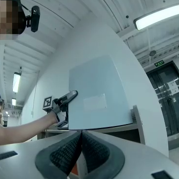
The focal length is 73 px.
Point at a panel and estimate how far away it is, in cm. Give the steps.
Position in the image: (97, 94)
Opposite edges: (73, 99), (123, 88)
Apparent span = sqrt((123 - 73)^2 + (99 - 88)^2) = 51 px
Real span ≈ 22.2 cm
Distance = focal length * real span / apparent span = 73 * 22.2 / 51 = 31.8 cm
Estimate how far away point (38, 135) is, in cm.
64.8
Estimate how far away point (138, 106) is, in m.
0.27
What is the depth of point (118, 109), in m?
0.25
